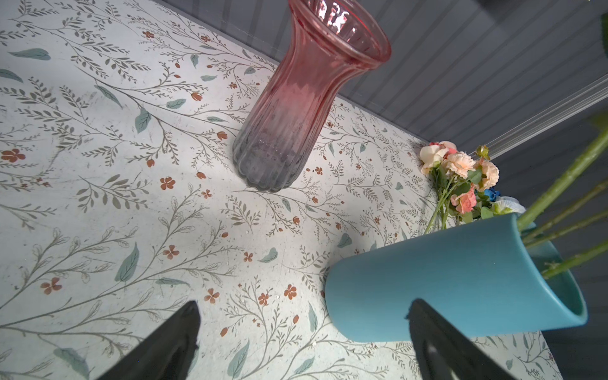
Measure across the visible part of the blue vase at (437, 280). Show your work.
Actual size ~ 20.1 cm
Endpoints: (324, 292), (539, 271)
Size in the image = sqrt((539 - 324)**2 + (292 - 271)**2) = 216 px
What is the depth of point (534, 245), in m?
0.165
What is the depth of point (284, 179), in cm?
28.6
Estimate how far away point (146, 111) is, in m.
0.283
